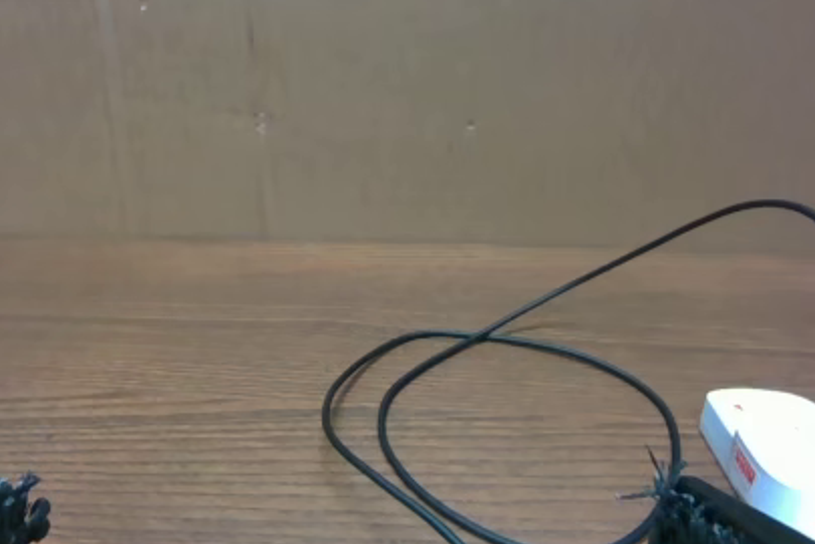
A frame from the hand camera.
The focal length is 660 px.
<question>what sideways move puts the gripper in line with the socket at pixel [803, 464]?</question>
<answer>Right 19.6 cm</answer>
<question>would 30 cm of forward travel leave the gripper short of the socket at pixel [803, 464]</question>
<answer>No</answer>
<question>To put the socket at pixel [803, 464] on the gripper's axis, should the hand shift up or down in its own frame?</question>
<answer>Down</answer>
